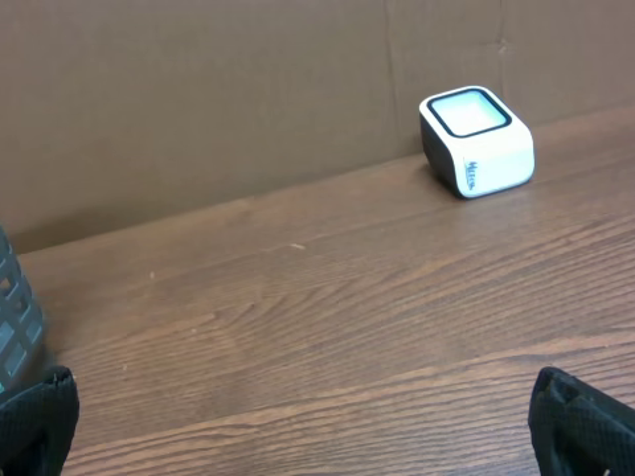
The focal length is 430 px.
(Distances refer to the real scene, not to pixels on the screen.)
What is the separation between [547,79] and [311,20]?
0.329 metres

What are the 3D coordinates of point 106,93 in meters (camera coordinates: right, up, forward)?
(-0.275, 0.188, 0.545)

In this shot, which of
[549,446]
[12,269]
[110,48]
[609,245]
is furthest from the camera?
[110,48]

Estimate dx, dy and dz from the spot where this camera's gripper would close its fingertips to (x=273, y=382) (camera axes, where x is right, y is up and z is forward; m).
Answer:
(-0.028, -0.073, 0.222)

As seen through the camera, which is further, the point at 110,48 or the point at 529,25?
the point at 529,25

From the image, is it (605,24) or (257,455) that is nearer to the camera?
(257,455)

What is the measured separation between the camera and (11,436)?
2.63 inches

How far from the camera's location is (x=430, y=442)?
255 millimetres

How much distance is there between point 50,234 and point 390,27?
1.875 ft

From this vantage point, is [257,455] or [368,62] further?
[368,62]

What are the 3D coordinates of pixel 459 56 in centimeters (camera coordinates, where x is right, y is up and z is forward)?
(18.4, 23.7, 56.5)

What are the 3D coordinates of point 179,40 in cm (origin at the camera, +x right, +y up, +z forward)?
(-17.1, 24.5, 52.3)

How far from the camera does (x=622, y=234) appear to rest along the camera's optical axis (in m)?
0.379

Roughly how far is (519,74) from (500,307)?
39.1cm

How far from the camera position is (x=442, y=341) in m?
0.318

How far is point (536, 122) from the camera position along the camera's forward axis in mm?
619

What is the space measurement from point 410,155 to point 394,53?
0.141 m

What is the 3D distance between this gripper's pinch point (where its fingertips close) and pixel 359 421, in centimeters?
20.1

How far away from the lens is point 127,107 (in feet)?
1.828

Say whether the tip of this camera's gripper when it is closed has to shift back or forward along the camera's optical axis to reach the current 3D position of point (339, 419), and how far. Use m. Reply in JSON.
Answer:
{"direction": "forward", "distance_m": 0.184}

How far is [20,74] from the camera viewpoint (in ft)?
1.721

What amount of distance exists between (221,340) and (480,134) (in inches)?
13.31

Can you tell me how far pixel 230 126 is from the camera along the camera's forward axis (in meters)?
0.582

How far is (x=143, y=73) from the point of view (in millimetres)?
537

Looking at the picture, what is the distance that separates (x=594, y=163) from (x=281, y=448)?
1.501 ft

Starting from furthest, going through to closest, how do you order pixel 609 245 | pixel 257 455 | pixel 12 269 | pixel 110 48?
pixel 110 48
pixel 609 245
pixel 12 269
pixel 257 455

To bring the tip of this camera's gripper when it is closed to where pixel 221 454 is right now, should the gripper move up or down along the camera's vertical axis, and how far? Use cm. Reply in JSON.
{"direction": "down", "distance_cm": 10.6}
